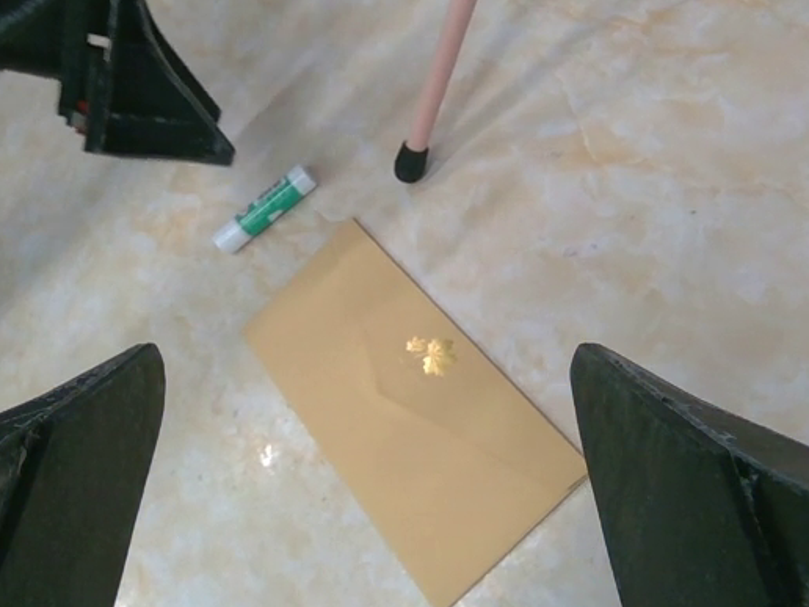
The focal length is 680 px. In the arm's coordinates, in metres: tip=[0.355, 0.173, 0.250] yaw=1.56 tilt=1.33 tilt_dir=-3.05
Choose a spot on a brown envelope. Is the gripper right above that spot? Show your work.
Brown envelope: pixel (457, 465)
Spot straight below the gripper: (552, 486)
Gap right in the picture ≈ -0.051 m
Gap up in the picture ≈ 0.014 m
Picture right, in the arm's axes = (cos(yaw), sin(yaw)) = (cos(1.56), sin(1.56)) = (0.011, 1.000)
Picture up, in the arm's axes = (-sin(yaw), cos(yaw)) = (-1.000, 0.011)
Move = gap right × picture right + gap up × picture up = -0.051 × (0.011, 1.000) + 0.014 × (-1.000, 0.011) = (-0.015, -0.051) m
Target = tip + move = (0.355, 0.173) + (-0.015, -0.051) = (0.340, 0.122) m
Distance to move = √((-0.015)² + (-0.051)²) = 0.053 m
Lined up (within 0.02 m)? 0.053 ≥ 0.02, so no
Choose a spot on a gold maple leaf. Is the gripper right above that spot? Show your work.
Gold maple leaf: pixel (433, 350)
Spot straight below the gripper: (552, 486)
Gap right in the picture ≈ -0.061 m
Gap up in the picture ≈ 0.079 m
Picture right, in the arm's axes = (cos(yaw), sin(yaw)) = (cos(1.56), sin(1.56)) = (0.011, 1.000)
Picture up, in the arm's axes = (-sin(yaw), cos(yaw)) = (-1.000, 0.011)
Move = gap right × picture right + gap up × picture up = -0.061 × (0.011, 1.000) + 0.079 × (-1.000, 0.011) = (-0.080, -0.060) m
Target = tip + move = (0.355, 0.173) + (-0.080, -0.060) = (0.275, 0.113) m
Distance to move = √((-0.080)² + (-0.060)²) = 0.100 m
Lined up (within 0.02 m)? 0.100 ≥ 0.02, so no
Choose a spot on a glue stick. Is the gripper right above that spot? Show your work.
Glue stick: pixel (286, 193)
Spot straight below the gripper: (552, 486)
Gap right in the picture ≈ -0.159 m
Gap up in the picture ≈ 0.200 m
Picture right, in the arm's axes = (cos(yaw), sin(yaw)) = (cos(1.56), sin(1.56)) = (0.011, 1.000)
Picture up, in the arm's axes = (-sin(yaw), cos(yaw)) = (-1.000, 0.011)
Move = gap right × picture right + gap up × picture up = -0.159 × (0.011, 1.000) + 0.200 × (-1.000, 0.011) = (-0.202, -0.157) m
Target = tip + move = (0.355, 0.173) + (-0.202, -0.157) = (0.153, 0.016) m
Distance to move = √((-0.202)² + (-0.157)²) = 0.256 m
Lined up (within 0.02 m)? 0.256 ≥ 0.02, so no
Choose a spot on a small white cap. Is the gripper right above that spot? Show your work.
Small white cap: pixel (231, 237)
Spot straight below the gripper: (552, 486)
Gap right in the picture ≈ -0.205 m
Gap up in the picture ≈ 0.178 m
Picture right, in the arm's axes = (cos(yaw), sin(yaw)) = (cos(1.56), sin(1.56)) = (0.011, 1.000)
Picture up, in the arm's axes = (-sin(yaw), cos(yaw)) = (-1.000, 0.011)
Move = gap right × picture right + gap up × picture up = -0.205 × (0.011, 1.000) + 0.178 × (-1.000, 0.011) = (-0.180, -0.203) m
Target = tip + move = (0.355, 0.173) + (-0.180, -0.203) = (0.175, -0.030) m
Distance to move = √((-0.180)² + (-0.203)²) = 0.271 m
Lined up (within 0.02 m)? 0.271 ≥ 0.02, so no
